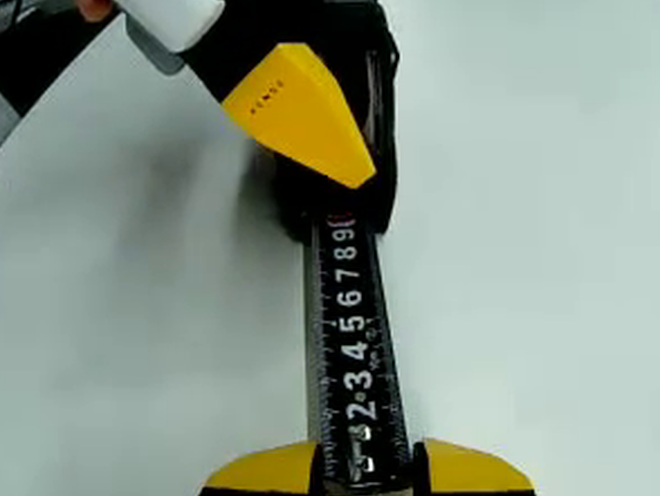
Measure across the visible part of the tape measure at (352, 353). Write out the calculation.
Real size ≈ 2.3 cm
Edge pixels: (312, 360), (392, 348)
Size in the image = √((392 - 312)² + (360 - 348)²) = 81 px
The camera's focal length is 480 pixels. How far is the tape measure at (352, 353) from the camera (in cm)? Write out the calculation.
Distance from the camera = focal length × real size / size in the image = 480 × 2.3 / 81 = 13.6 cm
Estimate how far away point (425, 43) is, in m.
0.33
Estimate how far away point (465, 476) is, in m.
0.09
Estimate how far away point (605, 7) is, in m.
0.43
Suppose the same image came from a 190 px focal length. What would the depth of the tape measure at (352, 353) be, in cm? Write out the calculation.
Distance from the camera = focal length × real size / size in the image = 190 × 2.3 / 81 = 5.4 cm
